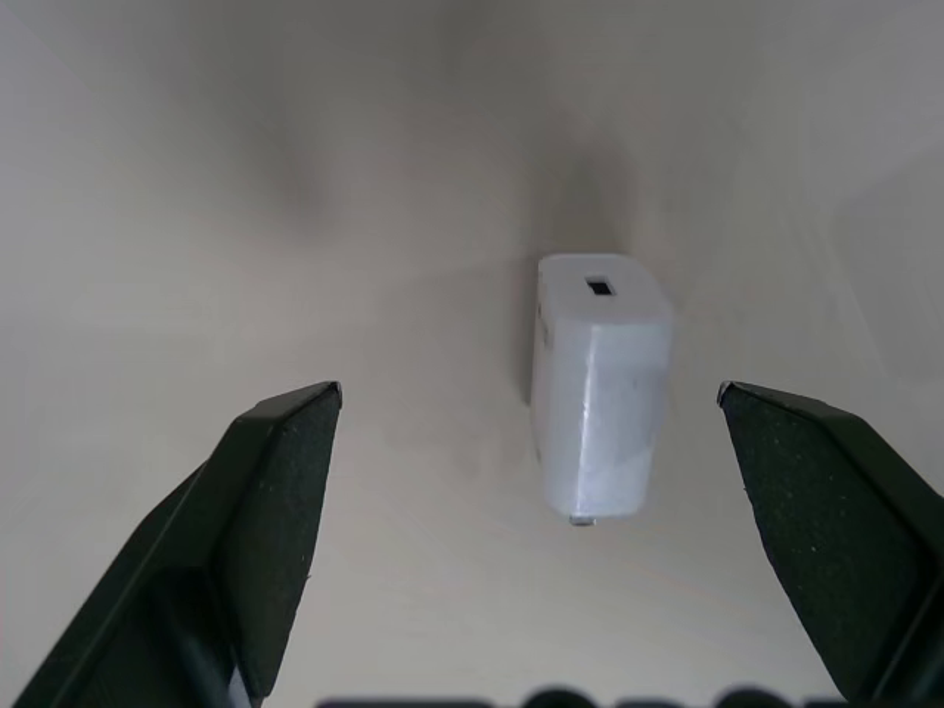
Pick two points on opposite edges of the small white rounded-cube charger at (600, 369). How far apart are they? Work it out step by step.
Real size ≈ 5.9 cm
Edges: (591, 523), (607, 254)
Size in the image = √((607 - 591)² + (523 - 254)²) = 269 px
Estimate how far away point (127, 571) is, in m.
0.060
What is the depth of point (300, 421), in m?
0.082
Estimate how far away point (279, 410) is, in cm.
8.2
